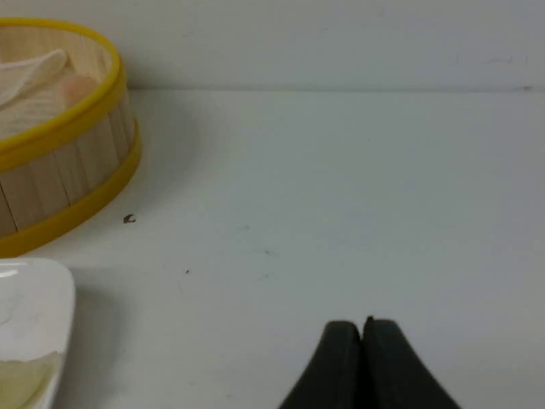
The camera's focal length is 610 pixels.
What's the z-distance of the plate @ [29, 291] from the camera?

Approximately 36.1cm.

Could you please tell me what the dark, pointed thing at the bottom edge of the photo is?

The gripper's fingertips

How far is the point at [534, 98] from where the picture was taken?

Approximately 54.9cm.

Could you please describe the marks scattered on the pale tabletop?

There are a few small dark specks on the surface.

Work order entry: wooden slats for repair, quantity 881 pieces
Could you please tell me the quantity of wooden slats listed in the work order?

The work order lists 881 pieces.

Estimate how far from the lens the point at [67, 104] is.

Approximately 51.4cm.

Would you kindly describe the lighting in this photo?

The lighting is dim and soft, with faint shadows on the surface.

